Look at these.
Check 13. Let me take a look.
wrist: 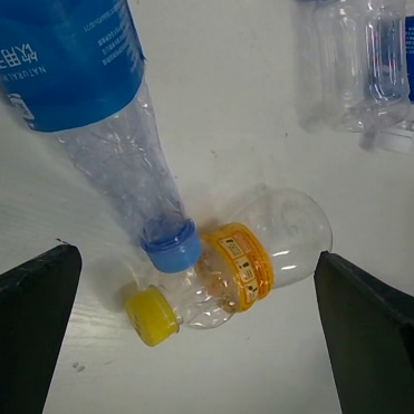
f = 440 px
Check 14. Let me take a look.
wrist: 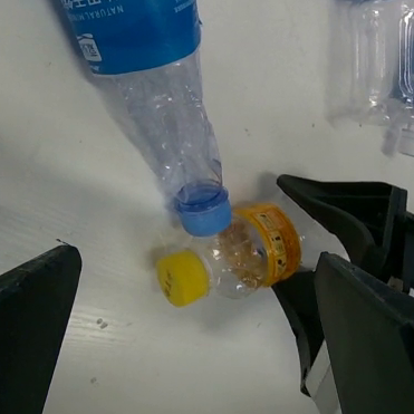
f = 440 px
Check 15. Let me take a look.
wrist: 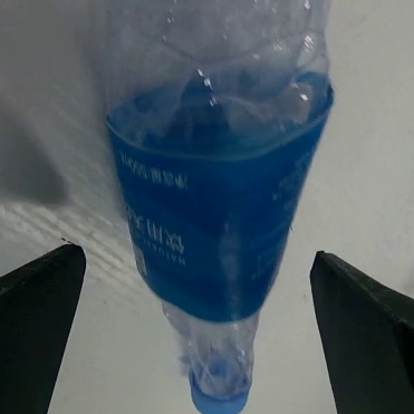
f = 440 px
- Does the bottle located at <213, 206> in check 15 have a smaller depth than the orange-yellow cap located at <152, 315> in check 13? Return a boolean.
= True
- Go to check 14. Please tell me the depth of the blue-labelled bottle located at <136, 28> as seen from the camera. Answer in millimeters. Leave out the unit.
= 178
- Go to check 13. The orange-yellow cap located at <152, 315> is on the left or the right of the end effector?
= left
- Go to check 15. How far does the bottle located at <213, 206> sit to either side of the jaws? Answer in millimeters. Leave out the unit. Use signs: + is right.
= +6
